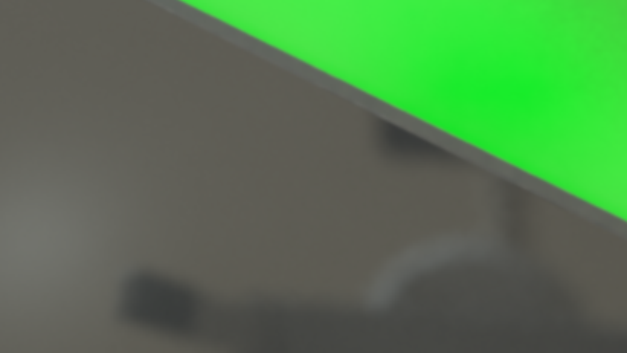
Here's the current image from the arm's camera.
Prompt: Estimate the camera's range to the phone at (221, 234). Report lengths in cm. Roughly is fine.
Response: 13 cm

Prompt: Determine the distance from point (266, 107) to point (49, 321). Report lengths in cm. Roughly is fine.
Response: 5 cm

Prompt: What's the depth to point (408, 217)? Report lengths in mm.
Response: 122 mm

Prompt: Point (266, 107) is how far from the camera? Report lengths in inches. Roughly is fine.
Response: 5 in

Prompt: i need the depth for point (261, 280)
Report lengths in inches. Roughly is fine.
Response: 5 in

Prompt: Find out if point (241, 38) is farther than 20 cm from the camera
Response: no

